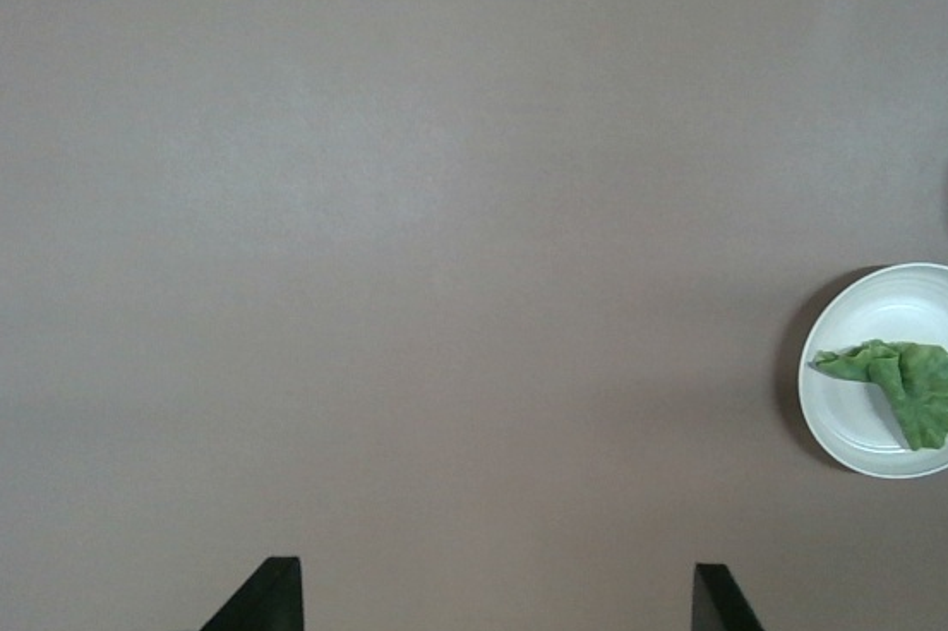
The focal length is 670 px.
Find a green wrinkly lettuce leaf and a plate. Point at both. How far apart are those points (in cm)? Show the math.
Green wrinkly lettuce leaf: pixel (921, 379), depth ≈ 59.1 cm
Plate: pixel (909, 302), depth ≈ 59.3 cm
Offset across the image ≈ 7.0 cm
Depth offset = 59.3 − 59.1 = 0.2 cm
Straight-line distance = √(offset across the image² + depth offset²) = √(7.0² + 0.2²) = 7.0 cm
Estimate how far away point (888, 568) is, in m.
0.650
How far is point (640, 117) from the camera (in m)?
0.574
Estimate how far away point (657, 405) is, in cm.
62.2
